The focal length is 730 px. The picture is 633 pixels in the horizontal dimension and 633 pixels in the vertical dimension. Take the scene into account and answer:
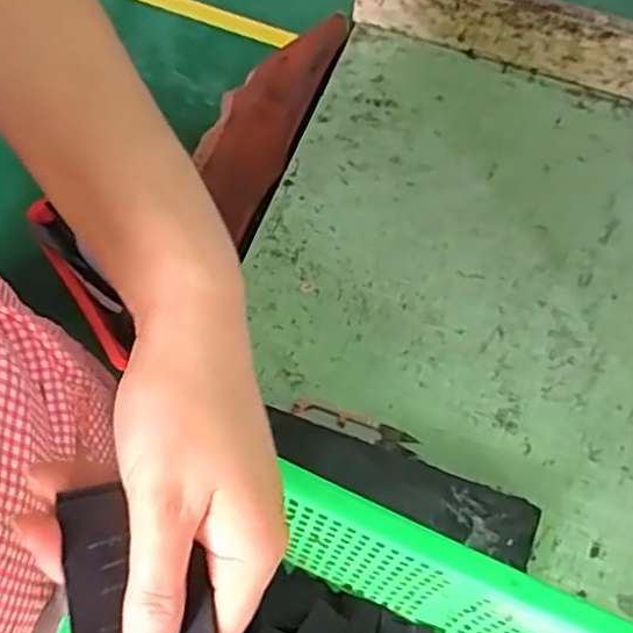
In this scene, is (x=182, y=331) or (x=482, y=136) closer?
(x=182, y=331)

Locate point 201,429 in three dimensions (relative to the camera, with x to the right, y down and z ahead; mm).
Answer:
(-35, 34, 218)

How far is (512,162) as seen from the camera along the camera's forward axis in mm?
710

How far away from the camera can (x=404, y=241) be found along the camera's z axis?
66.5cm

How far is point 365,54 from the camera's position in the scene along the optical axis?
75.4 centimetres

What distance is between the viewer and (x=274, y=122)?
2.437 feet

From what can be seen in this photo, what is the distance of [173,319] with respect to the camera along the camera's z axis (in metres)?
0.224

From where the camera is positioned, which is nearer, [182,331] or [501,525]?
[182,331]

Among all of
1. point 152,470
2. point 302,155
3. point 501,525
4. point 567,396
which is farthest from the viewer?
point 302,155

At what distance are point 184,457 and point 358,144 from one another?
1.770ft

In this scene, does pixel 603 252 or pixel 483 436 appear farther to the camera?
pixel 603 252

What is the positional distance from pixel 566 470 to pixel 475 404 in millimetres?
85

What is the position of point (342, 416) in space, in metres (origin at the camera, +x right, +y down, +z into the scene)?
(0.019, 0.081, 0.593)

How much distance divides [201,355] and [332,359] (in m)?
0.398

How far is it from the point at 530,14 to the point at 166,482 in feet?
2.047

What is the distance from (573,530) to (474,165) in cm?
33.2

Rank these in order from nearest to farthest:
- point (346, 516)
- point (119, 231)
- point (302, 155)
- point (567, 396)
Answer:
1. point (119, 231)
2. point (346, 516)
3. point (567, 396)
4. point (302, 155)

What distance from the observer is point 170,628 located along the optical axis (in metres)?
0.222

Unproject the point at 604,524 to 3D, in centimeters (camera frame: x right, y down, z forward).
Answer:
(21.9, 16.1, 58.3)

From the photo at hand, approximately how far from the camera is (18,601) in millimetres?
338

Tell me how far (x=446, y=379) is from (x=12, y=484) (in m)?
0.381

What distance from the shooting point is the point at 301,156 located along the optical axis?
70.0 cm

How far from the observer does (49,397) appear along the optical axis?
41.7cm
